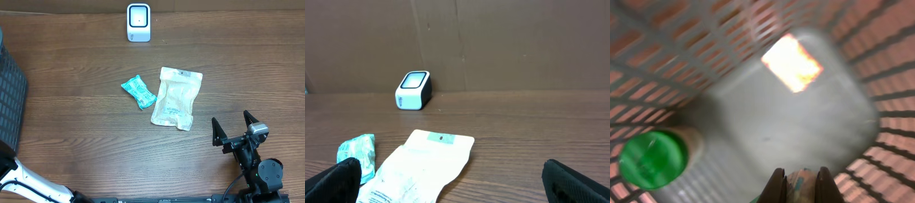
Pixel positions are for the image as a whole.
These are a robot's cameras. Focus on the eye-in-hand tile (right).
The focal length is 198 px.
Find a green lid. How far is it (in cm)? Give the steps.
Location: (653, 158)
Endpoints: (640, 134), (665, 184)
Apparent span = sqrt((665 - 640)^2 + (184 - 134)^2) = 56 px
Actual span: about 6.4 cm
Depth = focal length * actual span / apparent span = 198 * 6.4 / 56 = 22.6 cm
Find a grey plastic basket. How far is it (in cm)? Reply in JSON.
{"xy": [911, 90], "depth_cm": 24.5}
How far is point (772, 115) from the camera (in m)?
0.320
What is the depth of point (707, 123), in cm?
30.6
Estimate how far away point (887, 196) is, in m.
0.229
